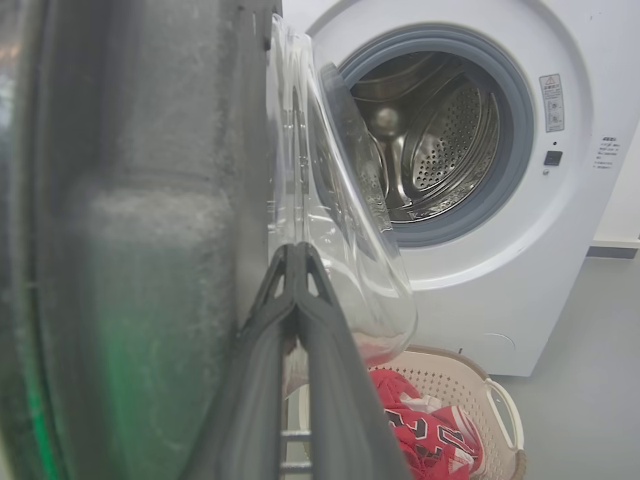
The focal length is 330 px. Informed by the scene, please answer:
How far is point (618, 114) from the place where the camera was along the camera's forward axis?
44.4 cm

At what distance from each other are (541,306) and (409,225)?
0.290m

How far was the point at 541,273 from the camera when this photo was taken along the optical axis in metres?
0.571

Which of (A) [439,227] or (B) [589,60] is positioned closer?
(B) [589,60]

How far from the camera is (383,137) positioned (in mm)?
847

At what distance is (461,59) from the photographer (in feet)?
1.535

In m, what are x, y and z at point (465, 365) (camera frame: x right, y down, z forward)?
(0.250, 0.216, 0.570)

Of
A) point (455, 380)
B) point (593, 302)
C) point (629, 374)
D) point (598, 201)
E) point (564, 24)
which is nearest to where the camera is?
point (564, 24)

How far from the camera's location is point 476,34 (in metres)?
0.434

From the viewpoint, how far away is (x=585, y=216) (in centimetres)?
51.6

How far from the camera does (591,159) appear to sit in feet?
1.561

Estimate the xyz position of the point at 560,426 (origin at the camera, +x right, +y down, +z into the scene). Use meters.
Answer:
(0.460, 0.358, 0.624)

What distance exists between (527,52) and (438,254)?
1.083ft

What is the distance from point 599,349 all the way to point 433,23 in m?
0.858

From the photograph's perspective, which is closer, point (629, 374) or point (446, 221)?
point (446, 221)

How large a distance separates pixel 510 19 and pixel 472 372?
538 mm

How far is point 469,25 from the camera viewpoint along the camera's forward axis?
428 millimetres

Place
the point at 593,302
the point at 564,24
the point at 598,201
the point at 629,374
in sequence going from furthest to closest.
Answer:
the point at 593,302 → the point at 629,374 → the point at 598,201 → the point at 564,24

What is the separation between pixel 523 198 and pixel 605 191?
0.114m

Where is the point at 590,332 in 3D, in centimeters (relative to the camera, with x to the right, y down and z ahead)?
(70.7, 24.2, 85.3)

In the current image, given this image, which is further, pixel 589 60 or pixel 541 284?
pixel 541 284

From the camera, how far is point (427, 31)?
0.435 meters

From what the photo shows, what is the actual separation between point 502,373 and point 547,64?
22.97 inches
